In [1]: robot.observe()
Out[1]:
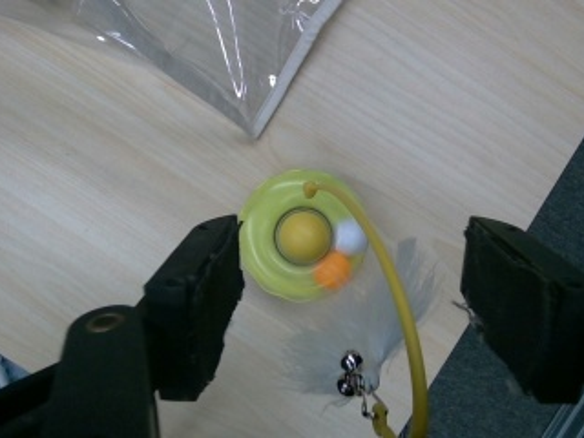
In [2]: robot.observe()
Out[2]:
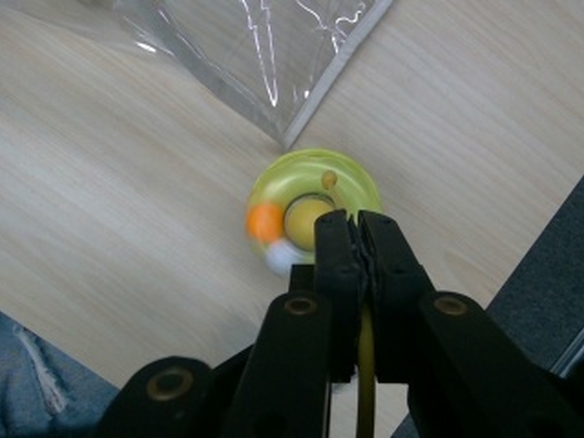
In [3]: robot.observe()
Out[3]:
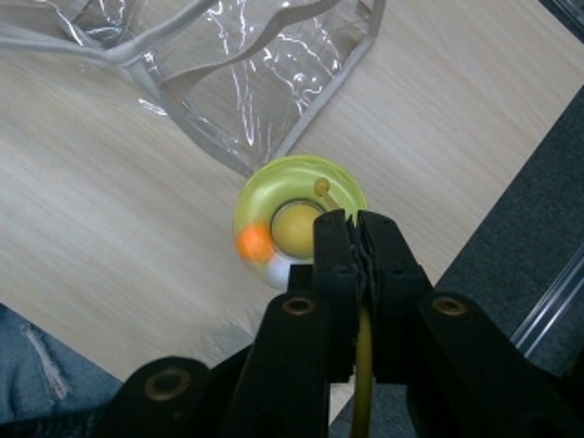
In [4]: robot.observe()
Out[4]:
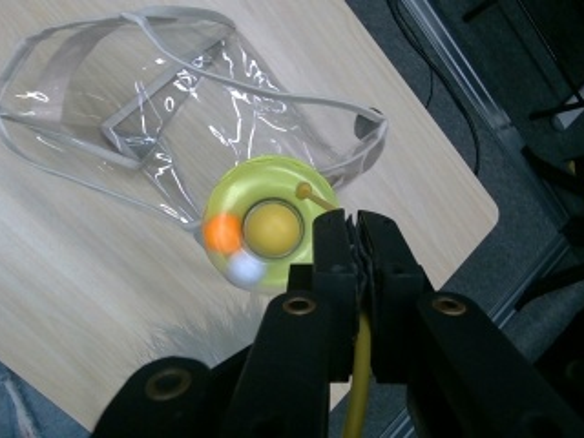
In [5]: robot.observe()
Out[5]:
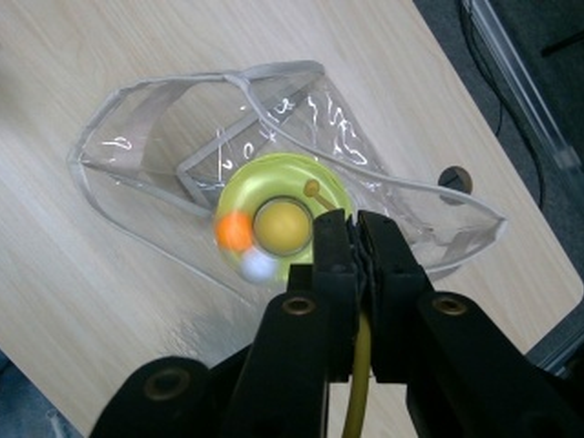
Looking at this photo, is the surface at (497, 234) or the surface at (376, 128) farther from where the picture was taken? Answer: the surface at (376, 128)
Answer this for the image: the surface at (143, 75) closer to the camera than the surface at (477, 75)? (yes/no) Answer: yes
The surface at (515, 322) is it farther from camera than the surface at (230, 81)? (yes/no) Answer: yes
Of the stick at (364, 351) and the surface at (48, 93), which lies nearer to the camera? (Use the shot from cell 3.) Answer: the stick at (364, 351)
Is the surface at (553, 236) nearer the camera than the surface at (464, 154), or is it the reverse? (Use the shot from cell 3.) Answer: the surface at (464, 154)
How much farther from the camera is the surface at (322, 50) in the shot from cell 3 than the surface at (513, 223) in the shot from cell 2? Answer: 0.08 m
